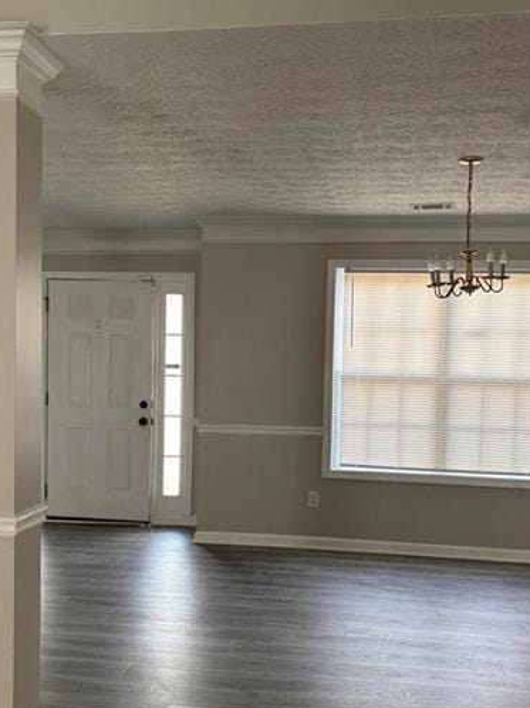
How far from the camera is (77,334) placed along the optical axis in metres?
6.71

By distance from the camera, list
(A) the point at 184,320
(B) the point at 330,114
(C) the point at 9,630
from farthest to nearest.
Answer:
(A) the point at 184,320
(B) the point at 330,114
(C) the point at 9,630

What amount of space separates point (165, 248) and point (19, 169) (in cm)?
407

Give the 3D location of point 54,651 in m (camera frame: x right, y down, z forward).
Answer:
(-1.02, 1.45, 3.71)

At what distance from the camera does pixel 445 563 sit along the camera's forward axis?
18.1 ft

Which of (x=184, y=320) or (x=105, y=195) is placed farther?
(x=184, y=320)

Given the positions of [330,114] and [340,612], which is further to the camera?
[340,612]

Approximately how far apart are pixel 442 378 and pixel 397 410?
41 centimetres

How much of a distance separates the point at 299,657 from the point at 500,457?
271cm

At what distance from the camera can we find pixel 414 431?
5.86 m

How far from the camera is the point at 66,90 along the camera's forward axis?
121 inches

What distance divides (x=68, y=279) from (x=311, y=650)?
4083 millimetres

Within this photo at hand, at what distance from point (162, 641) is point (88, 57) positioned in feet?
8.91

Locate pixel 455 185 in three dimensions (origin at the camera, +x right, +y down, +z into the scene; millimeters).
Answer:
(1106, -972, 4576)

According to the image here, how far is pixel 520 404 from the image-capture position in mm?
5743

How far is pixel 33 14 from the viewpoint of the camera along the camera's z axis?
97.5 inches

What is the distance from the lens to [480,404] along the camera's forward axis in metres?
5.79

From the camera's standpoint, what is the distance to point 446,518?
225 inches

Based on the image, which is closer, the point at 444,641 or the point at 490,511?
the point at 444,641

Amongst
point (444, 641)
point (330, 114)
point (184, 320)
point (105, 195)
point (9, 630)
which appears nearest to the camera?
point (9, 630)

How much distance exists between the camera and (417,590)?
4843 millimetres

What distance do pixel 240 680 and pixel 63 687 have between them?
2.54 ft

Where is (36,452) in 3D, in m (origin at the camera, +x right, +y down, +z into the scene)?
(-0.78, 0.34, 2.66)
